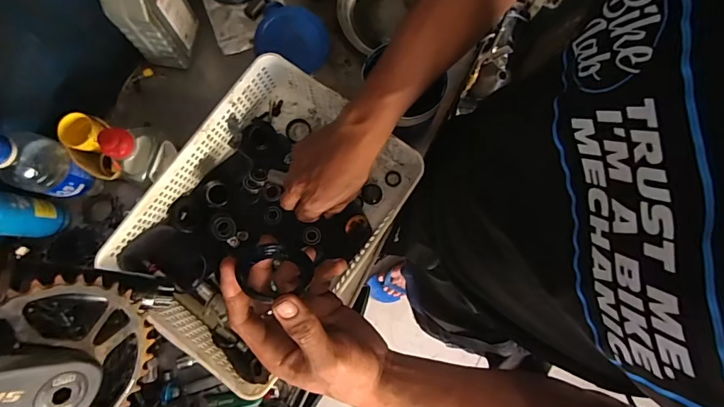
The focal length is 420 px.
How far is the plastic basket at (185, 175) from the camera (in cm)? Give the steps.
Opposite edges: (345, 99), (156, 329)
Actual span ≈ 37.2 cm
Apparent span = √((345 − 156)² + (329 − 99)²) = 298 px
Distance = focal length × actual span / apparent span = 420 × 37.2 / 298 = 52.4 cm
